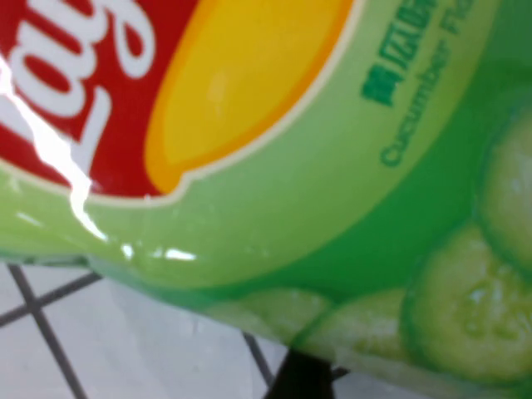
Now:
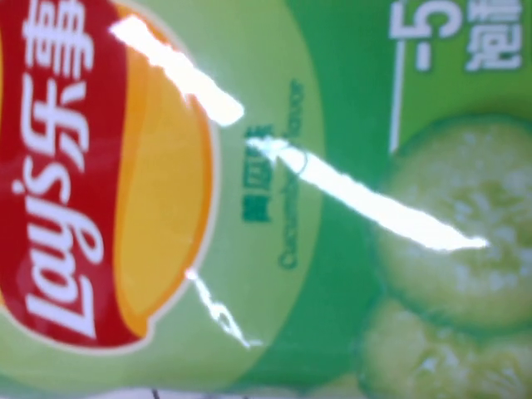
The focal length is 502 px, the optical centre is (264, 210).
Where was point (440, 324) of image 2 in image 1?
moved
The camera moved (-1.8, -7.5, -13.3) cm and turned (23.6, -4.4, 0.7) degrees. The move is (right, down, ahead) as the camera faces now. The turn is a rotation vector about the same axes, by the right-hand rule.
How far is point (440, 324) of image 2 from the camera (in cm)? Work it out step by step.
Same point in image 1: it moved, so can't triangulate
Estimated depth: about 8.3 cm
